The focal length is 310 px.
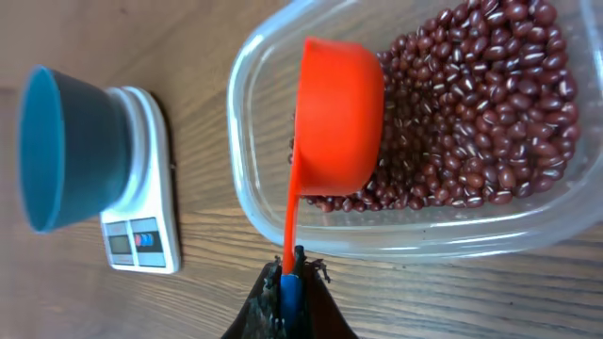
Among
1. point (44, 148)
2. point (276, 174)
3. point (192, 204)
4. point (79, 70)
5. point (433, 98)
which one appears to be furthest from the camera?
point (79, 70)

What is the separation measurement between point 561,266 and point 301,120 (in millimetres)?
141

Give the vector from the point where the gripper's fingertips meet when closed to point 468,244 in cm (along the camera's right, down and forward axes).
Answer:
(5.5, -1.0, 0.4)

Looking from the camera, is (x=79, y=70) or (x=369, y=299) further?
(x=79, y=70)

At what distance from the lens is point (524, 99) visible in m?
0.116

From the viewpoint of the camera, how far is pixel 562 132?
108mm

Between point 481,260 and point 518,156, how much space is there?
2.69 inches

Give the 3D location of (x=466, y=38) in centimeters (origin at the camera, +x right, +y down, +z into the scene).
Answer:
(7.5, -5.8, 13.6)

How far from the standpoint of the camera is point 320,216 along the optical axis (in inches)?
7.59

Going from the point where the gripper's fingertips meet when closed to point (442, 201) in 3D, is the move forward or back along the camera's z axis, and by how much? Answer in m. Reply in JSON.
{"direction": "forward", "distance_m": 0.045}

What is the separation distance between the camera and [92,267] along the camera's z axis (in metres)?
0.486

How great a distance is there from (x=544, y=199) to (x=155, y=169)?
0.322 meters

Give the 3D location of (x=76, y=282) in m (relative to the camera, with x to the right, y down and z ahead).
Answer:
(-0.389, 0.200, 0.530)

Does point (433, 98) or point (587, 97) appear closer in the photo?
point (587, 97)

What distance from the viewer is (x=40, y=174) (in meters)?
0.363

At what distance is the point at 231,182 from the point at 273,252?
0.077 metres

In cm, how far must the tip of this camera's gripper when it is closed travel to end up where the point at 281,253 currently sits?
15.3

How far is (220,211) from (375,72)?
0.220 meters

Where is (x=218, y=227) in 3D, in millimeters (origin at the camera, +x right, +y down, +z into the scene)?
(-77, 57, 292)

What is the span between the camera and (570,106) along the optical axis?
10.7 cm

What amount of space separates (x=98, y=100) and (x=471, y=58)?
320 millimetres

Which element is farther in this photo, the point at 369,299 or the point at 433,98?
the point at 369,299

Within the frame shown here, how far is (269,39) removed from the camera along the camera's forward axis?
0.156 m

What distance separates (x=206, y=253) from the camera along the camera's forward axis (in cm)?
30.3

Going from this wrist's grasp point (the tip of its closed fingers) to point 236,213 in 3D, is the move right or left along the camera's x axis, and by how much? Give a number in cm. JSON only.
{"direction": "left", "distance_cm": 5.6}

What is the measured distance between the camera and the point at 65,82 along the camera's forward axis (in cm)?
27.9

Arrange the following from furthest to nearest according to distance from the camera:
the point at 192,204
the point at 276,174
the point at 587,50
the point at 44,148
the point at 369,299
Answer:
the point at 44,148 → the point at 192,204 → the point at 276,174 → the point at 369,299 → the point at 587,50
